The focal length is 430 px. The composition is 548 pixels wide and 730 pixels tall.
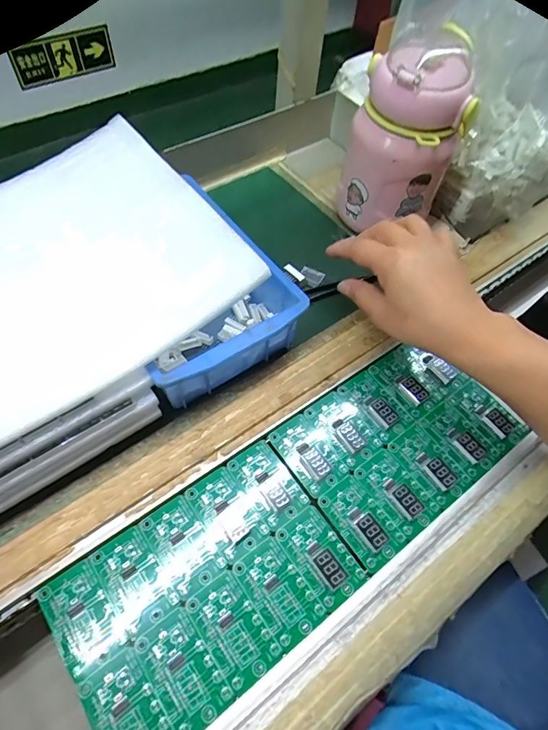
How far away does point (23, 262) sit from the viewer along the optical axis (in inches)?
13.03

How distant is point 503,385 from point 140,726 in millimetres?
314

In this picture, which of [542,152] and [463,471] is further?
[542,152]

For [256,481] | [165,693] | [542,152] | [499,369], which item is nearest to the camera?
[165,693]

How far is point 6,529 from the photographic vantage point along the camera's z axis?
288 millimetres

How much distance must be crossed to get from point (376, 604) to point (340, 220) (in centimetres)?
37.0

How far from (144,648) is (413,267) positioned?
314mm

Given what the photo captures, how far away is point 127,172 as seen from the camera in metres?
0.35

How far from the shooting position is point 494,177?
18.20 inches

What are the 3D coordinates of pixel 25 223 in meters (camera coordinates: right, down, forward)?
(-0.198, -0.113, 0.344)

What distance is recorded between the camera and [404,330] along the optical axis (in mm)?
330

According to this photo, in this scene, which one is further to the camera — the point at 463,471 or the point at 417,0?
the point at 417,0

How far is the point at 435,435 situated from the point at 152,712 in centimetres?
27.3

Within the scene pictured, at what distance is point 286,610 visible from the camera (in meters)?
0.29

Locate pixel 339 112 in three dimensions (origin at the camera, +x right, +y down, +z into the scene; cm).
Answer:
(8.3, -32.0, 54.6)

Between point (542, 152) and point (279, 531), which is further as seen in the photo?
point (542, 152)

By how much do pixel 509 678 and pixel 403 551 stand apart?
230 millimetres

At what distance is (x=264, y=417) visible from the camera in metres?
0.35

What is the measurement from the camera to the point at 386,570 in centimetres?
29.8

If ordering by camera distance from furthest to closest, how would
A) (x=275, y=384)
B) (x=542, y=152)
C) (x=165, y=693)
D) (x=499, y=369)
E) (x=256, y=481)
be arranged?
(x=542, y=152)
(x=275, y=384)
(x=256, y=481)
(x=499, y=369)
(x=165, y=693)

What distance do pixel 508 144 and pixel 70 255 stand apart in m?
0.46

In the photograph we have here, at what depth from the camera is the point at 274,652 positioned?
27.4 cm

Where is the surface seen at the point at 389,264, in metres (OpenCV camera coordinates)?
(0.087, -0.076, 0.324)
